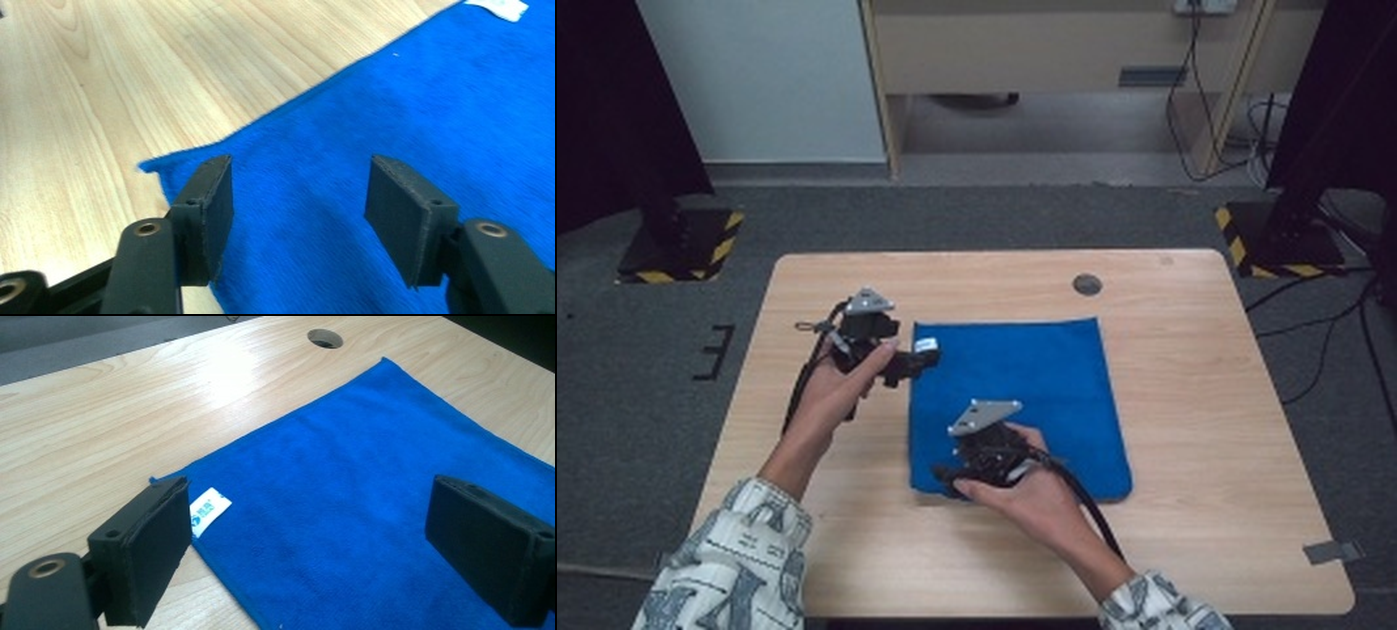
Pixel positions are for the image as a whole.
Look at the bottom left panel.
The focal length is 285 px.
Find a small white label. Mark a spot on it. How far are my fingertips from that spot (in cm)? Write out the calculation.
Where the fingertips would meet: pixel (301, 491), depth ≈ 11.4 cm
Small white label: pixel (208, 510), depth ≈ 20.5 cm
Ahead = object depth − fingertip depth = 20.5 − 11.4 = 9.1 cm
Right of the fingertips ≈ -5.9 cm
Down from the fingertips ≈ 1.9 cm
Distance = √(ahead² + right² + down²) = √(9.1² + (-5.9)² + 1.9²) = 11.0 cm
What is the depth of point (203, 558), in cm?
18.5
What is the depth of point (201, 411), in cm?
26.6
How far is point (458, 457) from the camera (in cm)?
27.6
